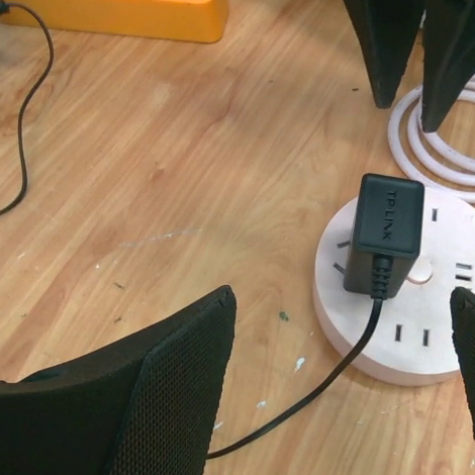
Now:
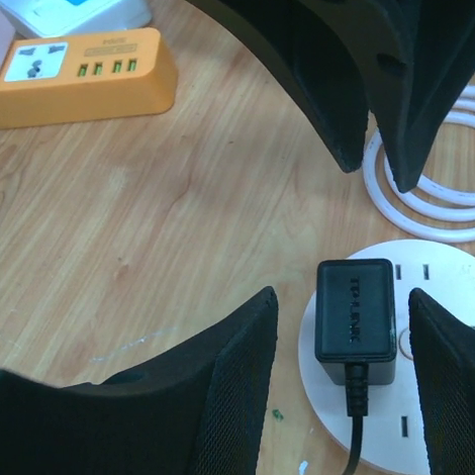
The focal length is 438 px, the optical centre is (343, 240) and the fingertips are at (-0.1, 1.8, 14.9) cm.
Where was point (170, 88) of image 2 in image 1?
[221, 22]
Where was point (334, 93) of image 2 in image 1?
[390, 32]
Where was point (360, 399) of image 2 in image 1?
[383, 285]
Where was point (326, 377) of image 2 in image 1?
[339, 282]
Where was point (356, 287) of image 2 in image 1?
[392, 199]
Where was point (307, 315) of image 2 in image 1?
[329, 231]
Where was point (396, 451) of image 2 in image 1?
[389, 350]
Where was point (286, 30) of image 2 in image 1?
out of view
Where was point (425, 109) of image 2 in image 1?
[467, 52]
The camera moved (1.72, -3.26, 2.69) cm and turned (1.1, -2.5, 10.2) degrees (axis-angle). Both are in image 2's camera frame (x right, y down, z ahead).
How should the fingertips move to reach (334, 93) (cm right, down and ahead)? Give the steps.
In image 1: (390, 32)
Lens distortion: small
Corrected for the turn = (390, 32) rotated by (-1.1, 2.5, -10.2) degrees = (372, 35)
Disparity in y = 35 - 93 = -58 px
Pixels from centre = 35 - 240 = -205 px
Depth = (focal length * move down - pixels from centre * move ahead) / disparity = (438 * (-3.26) - (-205) * 2.69) / (-58) = (-1427.88 - (-551.45)) / (-58) = -876.43 / (-58) = 15.1 cm
Right of the camera = (x - centre x) * depth / focal length = (334 - 343) * 15.1 / 438 = -0.3 cm
Down from the camera = (y - centre y) * depth / focal length = (93 - 240) * 15.1 / 438 = -5.1 cm
From the fingertips = (right, down, depth) - fingertips = (-0.3, -5.1, 15.1) - (-0.1, 1.8, 14.9) = (-0.2, -6.9, 0.2) cm
Would the fingertips close on that exact spot? no
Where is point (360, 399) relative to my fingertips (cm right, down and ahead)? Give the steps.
In image 1: (383, 285)
Lens distortion: small
Corrected for the turn = (383, 285) rotated by (-1.1, 2.5, -10.2) degrees = (411, 284)
Disparity in y = 284 - 399 = -115 px
Pixels from centre = 284 - 240 = 44 px
Depth = (focal length * move down - pixels from centre * move ahead) / disparity = (438 * (-3.26) - 44 * 2.69) / (-115) = (-1427.88 - 118.36) / (-115) = -1546.24 / (-115) = 13.4 cm
Right of the camera = (x - centre x) * depth / focal length = (360 - 343) * 13.4 / 438 = 0.5 cm
Down from the camera = (y - centre y) * depth / focal length = (399 - 240) * 13.4 / 438 = 4.9 cm
From the fingertips = (right, down, depth) - fingertips = (0.5, 4.9, 13.4) - (-0.1, 1.8, 14.9) = (0.6, 3.1, -1.5) cm
Would the fingertips close on that exact spot? maybe
